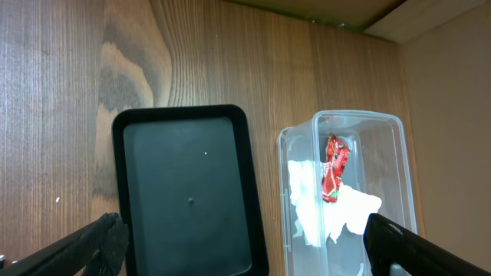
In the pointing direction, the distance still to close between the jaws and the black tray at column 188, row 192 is 0.23 meters.
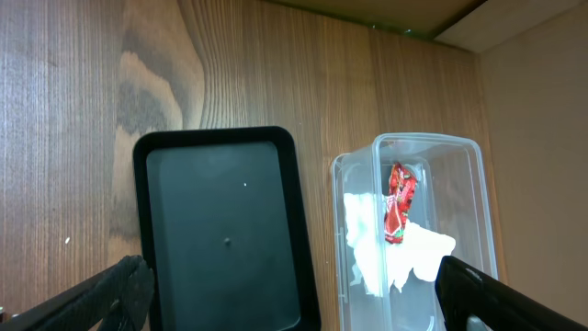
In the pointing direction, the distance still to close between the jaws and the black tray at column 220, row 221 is 0.23 meters.
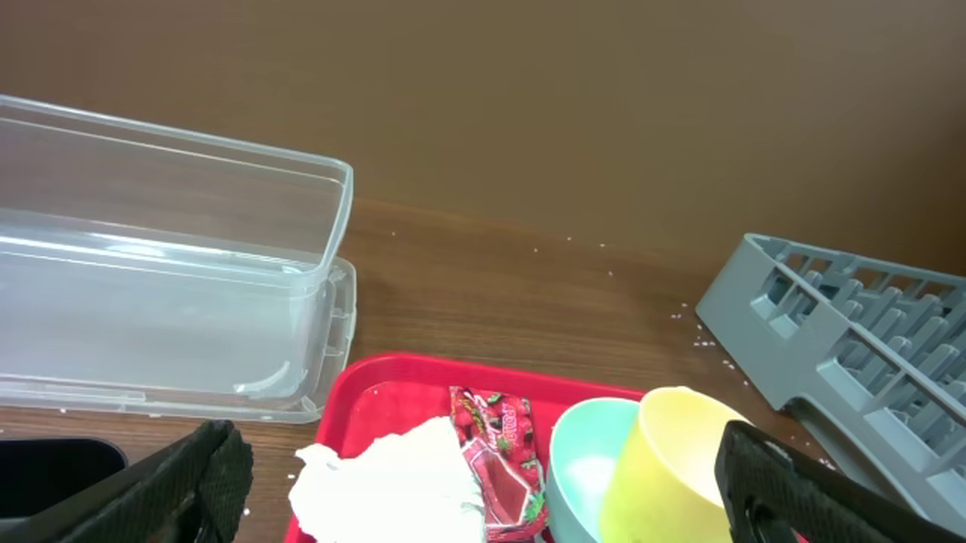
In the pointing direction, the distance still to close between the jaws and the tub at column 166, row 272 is 0.26 meters.
